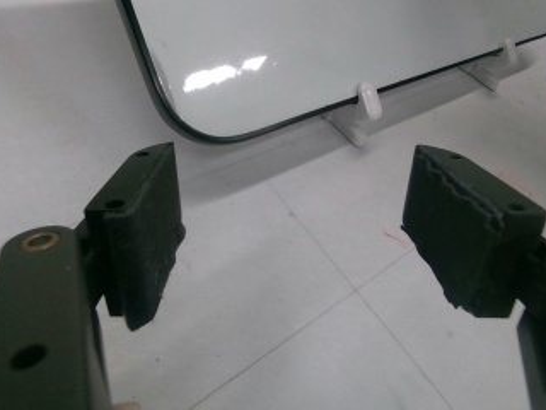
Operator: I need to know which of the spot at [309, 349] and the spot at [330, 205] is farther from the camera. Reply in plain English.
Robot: Between the spot at [309, 349] and the spot at [330, 205], the object deeper in the scene is the spot at [330, 205].
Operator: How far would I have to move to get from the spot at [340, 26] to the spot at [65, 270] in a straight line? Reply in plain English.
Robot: The spot at [340, 26] and the spot at [65, 270] are 19.1 centimeters apart.
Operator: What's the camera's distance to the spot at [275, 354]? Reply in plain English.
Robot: In this image, the depth of the spot at [275, 354] is roughly 14.9 centimeters.
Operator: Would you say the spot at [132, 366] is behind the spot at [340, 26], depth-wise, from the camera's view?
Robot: No.
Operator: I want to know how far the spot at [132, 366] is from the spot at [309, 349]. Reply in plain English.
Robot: The distance separating the spot at [132, 366] and the spot at [309, 349] is roughly 6.9 centimeters.
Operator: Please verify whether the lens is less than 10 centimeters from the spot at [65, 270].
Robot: Yes.
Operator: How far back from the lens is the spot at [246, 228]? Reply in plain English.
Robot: From the look of it, the spot at [246, 228] is 18.1 centimeters from the camera.
